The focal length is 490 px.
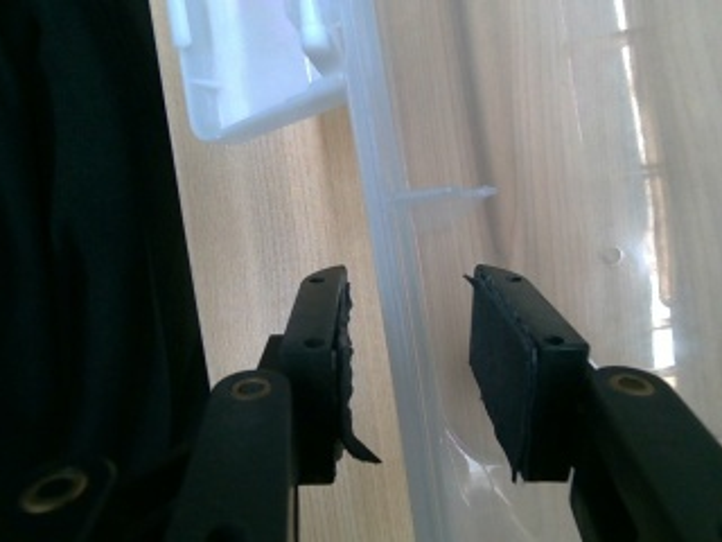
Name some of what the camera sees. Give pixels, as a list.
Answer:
- box wall [389, 226]

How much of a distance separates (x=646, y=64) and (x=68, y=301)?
0.236 metres

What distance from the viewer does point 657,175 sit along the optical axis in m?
0.170

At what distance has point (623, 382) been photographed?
0.066m

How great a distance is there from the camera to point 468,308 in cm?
17.9

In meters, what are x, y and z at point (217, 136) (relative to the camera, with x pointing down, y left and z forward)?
(-0.032, 0.034, 0.118)

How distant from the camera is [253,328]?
190 mm

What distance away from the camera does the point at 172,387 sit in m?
0.232

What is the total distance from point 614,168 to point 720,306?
0.201 feet

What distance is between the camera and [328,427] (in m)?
0.076

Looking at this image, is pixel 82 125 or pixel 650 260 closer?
pixel 650 260

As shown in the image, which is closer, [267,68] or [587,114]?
[267,68]

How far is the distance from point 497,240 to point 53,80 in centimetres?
18.8

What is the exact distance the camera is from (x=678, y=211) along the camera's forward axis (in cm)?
17.0

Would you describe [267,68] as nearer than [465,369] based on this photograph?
Yes

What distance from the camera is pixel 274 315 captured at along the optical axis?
189mm

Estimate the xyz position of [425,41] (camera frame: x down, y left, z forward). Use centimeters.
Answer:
(-8.4, -2.4, 17.8)
